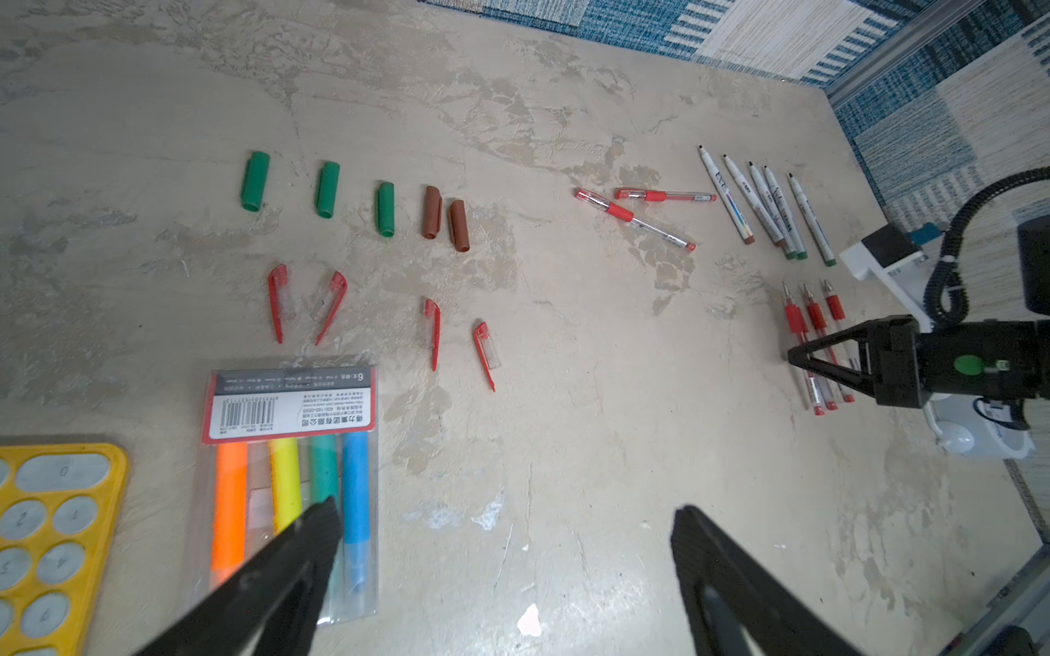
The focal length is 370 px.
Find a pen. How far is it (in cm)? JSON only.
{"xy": [709, 162], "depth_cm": 45.8}
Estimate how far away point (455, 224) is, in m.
0.309
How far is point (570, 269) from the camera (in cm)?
34.3
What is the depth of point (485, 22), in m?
0.408
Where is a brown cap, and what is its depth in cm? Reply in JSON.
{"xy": [457, 212], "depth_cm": 31.1}
